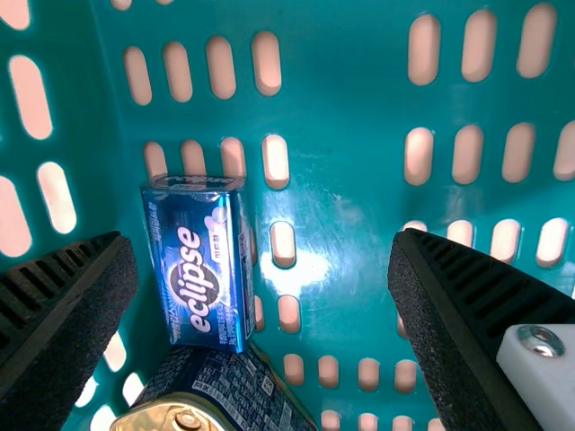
[INFO] the blue box seen at (190, 268) distance from lens: 142 mm
[INFO] estimated depth of pixel (5, 150): 107 mm
[INFO] camera distance difference pixel (289, 297) vs pixel (210, 270): 26 mm
[INFO] distance from camera to pixel (60, 114): 123 mm
[INFO] range to pixel (529, 157): 130 mm
[INFO] pixel (171, 237) camera depth: 138 mm
[INFO] pixel (243, 200) depth (from camera): 142 mm
